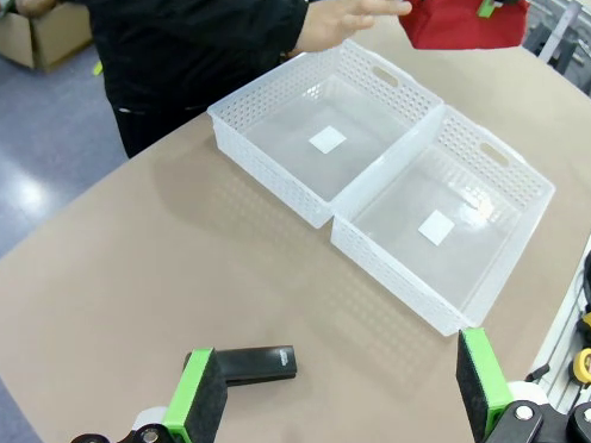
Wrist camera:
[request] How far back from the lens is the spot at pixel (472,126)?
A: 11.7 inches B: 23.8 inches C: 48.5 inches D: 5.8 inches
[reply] B
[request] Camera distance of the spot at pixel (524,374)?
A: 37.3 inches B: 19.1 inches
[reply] B
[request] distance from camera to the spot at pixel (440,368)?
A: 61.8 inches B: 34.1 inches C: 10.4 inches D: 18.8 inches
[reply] D
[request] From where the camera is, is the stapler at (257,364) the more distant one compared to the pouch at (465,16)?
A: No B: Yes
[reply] A
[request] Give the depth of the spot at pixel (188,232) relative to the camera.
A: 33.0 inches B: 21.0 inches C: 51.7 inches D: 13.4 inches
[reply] B
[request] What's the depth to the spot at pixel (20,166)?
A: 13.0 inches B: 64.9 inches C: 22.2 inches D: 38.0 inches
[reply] B
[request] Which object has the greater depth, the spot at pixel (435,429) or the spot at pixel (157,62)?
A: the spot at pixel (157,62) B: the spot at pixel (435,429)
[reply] A
